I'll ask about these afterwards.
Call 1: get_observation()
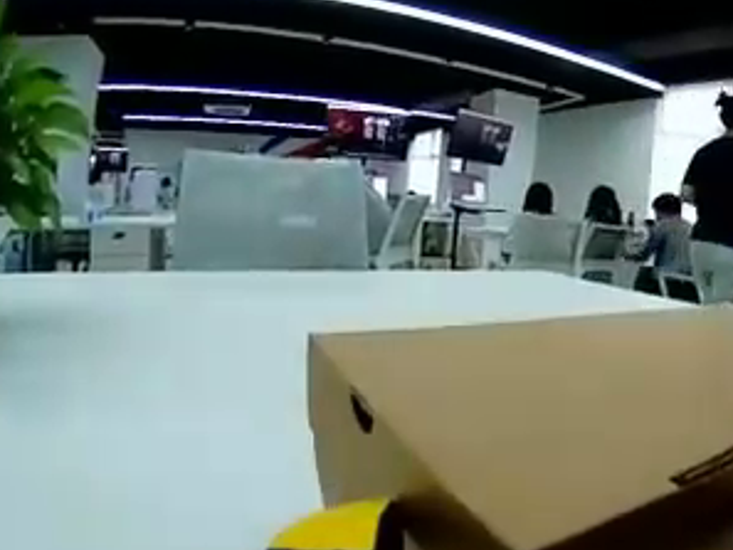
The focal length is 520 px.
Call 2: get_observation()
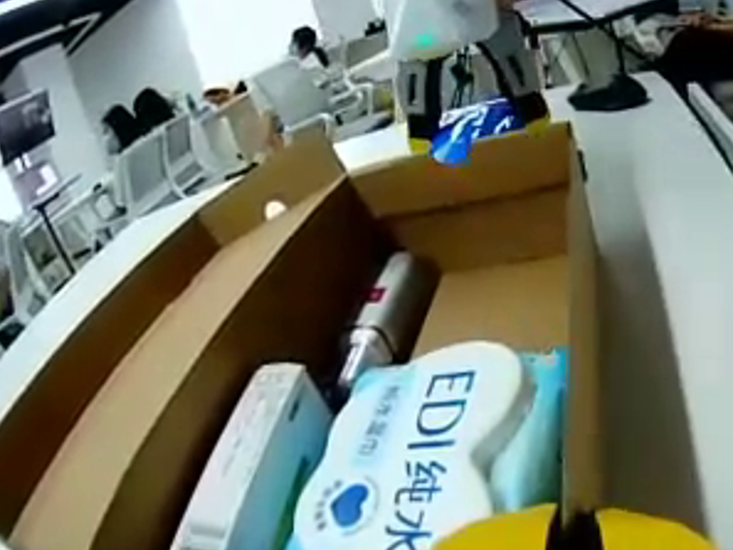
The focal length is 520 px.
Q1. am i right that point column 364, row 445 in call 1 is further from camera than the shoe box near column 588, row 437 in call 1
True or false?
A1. true

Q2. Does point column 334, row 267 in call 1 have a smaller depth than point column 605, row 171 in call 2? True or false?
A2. false

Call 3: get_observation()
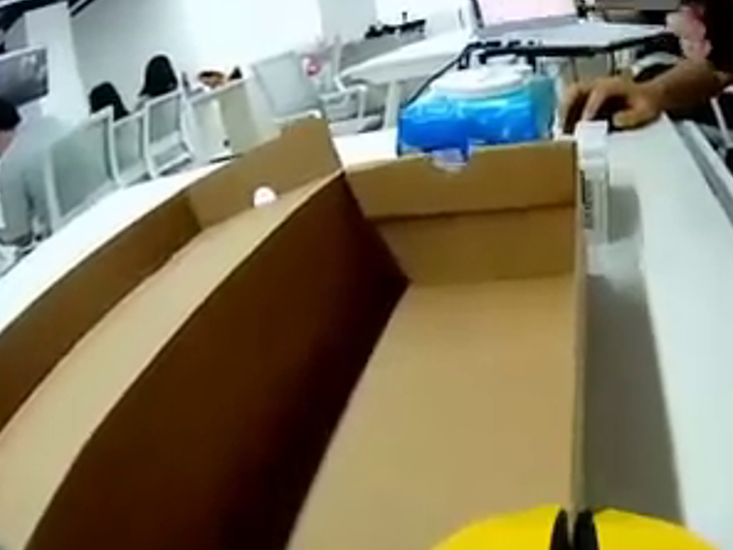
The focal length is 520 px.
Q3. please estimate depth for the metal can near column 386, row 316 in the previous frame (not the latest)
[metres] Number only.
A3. 0.304

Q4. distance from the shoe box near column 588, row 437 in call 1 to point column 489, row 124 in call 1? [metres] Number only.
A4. 3.960

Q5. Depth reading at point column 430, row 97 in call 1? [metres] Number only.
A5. 6.290

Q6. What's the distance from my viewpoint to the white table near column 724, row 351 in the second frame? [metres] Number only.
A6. 0.206

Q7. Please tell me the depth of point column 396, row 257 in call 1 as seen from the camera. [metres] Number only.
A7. 2.954

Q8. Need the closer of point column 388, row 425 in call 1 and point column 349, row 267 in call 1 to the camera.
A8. point column 388, row 425 in call 1

